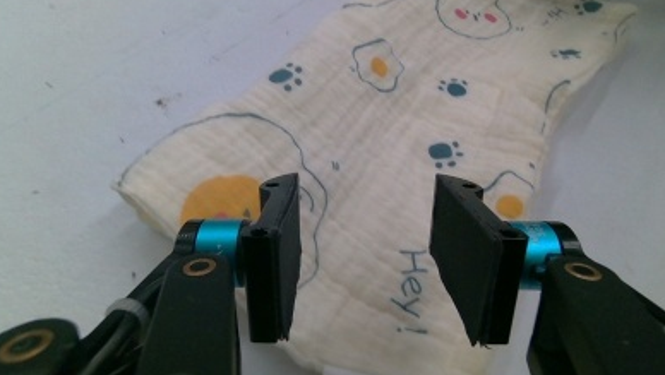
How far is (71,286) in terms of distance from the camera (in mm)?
130

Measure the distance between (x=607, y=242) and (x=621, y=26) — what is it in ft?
0.518

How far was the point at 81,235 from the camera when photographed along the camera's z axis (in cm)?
14.1

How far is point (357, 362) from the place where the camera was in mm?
125

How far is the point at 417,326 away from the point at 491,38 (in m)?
0.182

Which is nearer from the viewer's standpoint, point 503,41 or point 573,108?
point 573,108

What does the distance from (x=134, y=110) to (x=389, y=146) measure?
124 millimetres

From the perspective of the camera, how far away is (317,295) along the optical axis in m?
0.136

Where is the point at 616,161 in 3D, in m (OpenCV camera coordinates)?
(0.143, -0.013, 0.186)

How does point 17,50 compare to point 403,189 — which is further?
point 17,50

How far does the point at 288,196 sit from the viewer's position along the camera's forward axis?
8.9cm

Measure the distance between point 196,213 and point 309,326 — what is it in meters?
0.056

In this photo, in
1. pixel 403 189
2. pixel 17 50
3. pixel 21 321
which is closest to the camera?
pixel 21 321

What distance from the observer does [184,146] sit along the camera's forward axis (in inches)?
5.66

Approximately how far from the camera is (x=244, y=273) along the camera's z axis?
0.245ft

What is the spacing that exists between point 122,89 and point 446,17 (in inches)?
7.39

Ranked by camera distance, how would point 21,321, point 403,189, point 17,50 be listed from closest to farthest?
point 21,321 → point 403,189 → point 17,50

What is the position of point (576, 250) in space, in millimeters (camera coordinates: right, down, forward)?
(50, 13, 76)

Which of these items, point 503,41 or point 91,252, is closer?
point 91,252

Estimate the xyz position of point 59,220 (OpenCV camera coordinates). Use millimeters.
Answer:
(-107, 13, 144)

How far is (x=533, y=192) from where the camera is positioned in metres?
0.170

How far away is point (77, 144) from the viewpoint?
6.47 inches

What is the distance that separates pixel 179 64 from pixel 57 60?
62 millimetres
